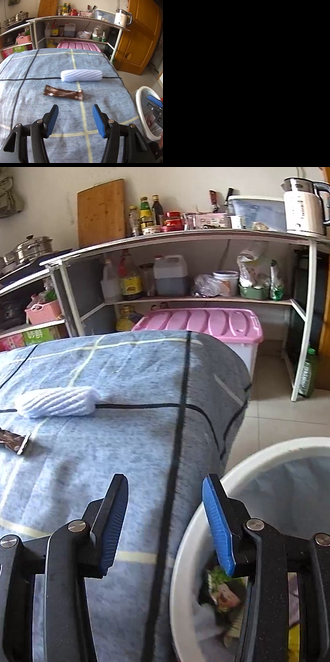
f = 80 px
(1) Could you check if the brown snack wrapper @ (63, 93) is closer to the camera than 40 cm?
Solution: Yes.
(2) Could you check if the rolled white towel @ (81, 76) is closer to the camera than 30 cm?
Solution: Yes.
(3) Could you check if pixel (54, 76) is closer to the camera than 10 cm?
Solution: No.
(4) Could you check if pixel (14, 87) is closer to the camera than 9 cm?
Solution: No.
(5) Could you check if pixel (128, 70) is closer to the camera than 190 cm?
Solution: Yes.
(6) Could you check if pixel (21, 62) is closer to the camera than 10 cm?
Solution: No.
